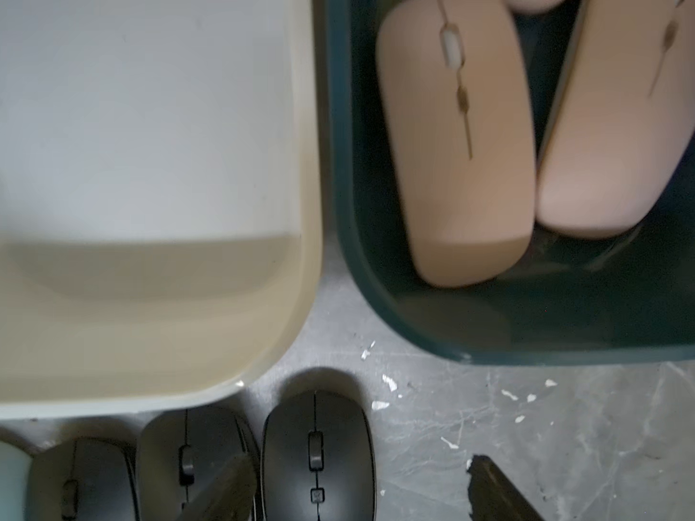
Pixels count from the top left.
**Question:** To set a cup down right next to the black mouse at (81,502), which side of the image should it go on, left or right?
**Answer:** left

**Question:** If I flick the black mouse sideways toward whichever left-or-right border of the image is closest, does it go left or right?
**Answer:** left

